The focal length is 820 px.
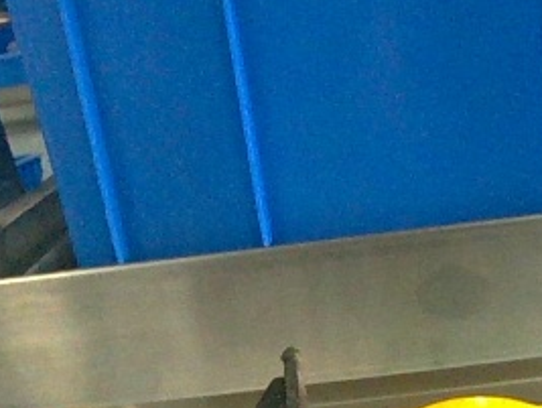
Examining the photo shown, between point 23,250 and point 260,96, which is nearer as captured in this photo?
point 260,96

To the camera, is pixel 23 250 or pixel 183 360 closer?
pixel 183 360

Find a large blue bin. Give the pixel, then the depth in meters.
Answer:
(400, 29), 0.327 meters

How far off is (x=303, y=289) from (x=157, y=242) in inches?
2.67

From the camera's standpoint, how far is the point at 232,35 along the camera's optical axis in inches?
13.10

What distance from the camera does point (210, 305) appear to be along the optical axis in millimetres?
365

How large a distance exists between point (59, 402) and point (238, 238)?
11.7 cm

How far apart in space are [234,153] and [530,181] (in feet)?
0.414

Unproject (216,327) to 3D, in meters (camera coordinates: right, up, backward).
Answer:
(-0.024, -0.056, -0.367)

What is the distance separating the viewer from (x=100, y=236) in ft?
1.217

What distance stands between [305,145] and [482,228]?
0.083 metres

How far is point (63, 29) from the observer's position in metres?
0.343

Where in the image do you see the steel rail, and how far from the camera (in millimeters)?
(506, 303), 350 millimeters

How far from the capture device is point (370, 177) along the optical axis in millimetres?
346

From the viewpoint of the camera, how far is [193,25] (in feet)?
1.104

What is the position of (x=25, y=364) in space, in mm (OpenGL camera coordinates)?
(-111, -74, -383)

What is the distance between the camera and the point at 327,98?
33.9 centimetres

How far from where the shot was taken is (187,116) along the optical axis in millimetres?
349
